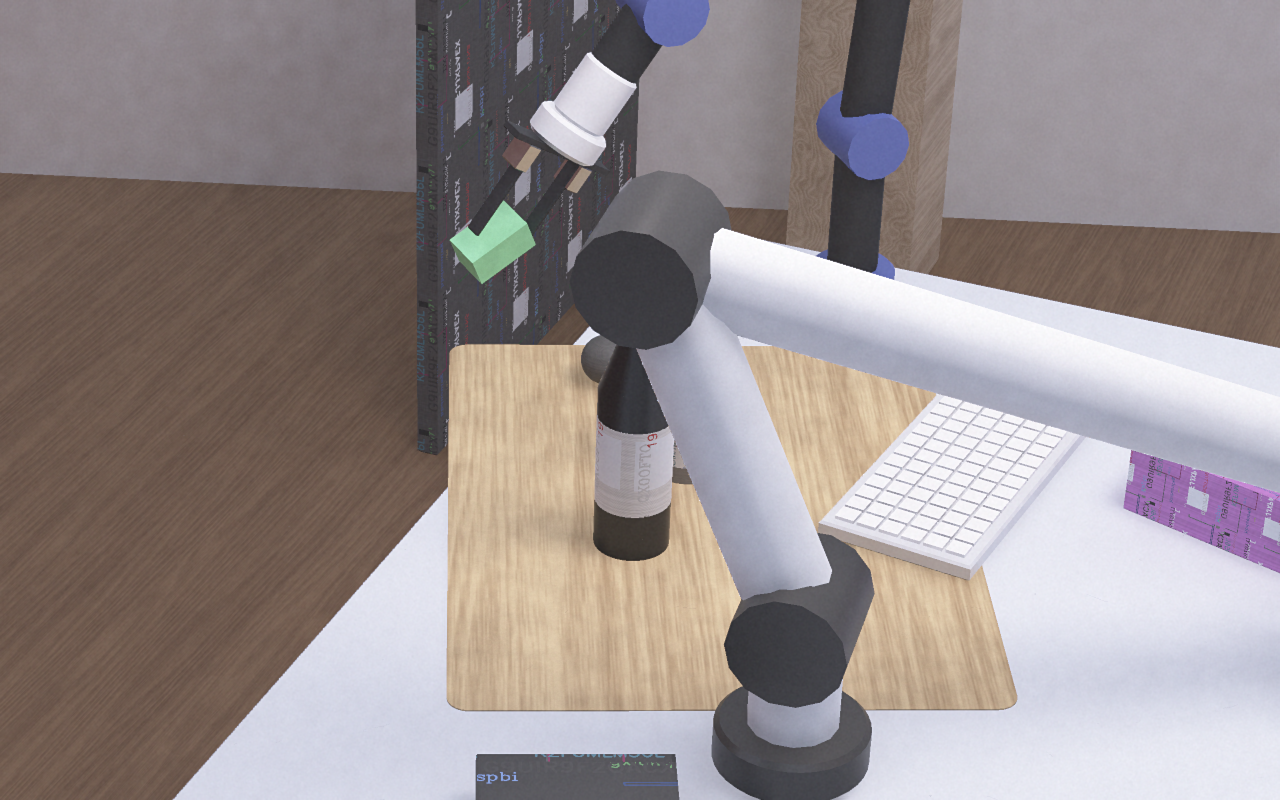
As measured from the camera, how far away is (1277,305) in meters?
4.76

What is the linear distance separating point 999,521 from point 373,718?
545 millimetres

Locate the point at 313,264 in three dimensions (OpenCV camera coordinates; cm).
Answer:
(-51.9, -21.5, 477.2)

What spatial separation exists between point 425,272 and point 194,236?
2.720 ft

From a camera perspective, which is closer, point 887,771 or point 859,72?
point 887,771

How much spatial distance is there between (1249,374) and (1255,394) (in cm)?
54.3

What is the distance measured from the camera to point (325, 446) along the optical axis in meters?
4.29

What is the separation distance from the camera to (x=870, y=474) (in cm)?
243.6

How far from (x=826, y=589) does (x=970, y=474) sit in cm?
43.5

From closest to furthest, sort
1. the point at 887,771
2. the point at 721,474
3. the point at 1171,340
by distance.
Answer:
the point at 721,474, the point at 887,771, the point at 1171,340

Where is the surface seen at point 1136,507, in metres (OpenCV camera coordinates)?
(0.401, 0.087, 2.423)

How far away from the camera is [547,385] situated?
2.57m

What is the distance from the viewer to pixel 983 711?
218.5cm

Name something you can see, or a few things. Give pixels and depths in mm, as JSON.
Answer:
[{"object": "block", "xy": [493, 244], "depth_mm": 2530}, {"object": "keyboard", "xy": [950, 486], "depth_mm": 2419}]

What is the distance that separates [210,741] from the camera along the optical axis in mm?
3680

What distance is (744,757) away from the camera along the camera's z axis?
6.804 ft

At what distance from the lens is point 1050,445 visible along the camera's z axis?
248.0cm

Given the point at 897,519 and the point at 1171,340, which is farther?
the point at 1171,340
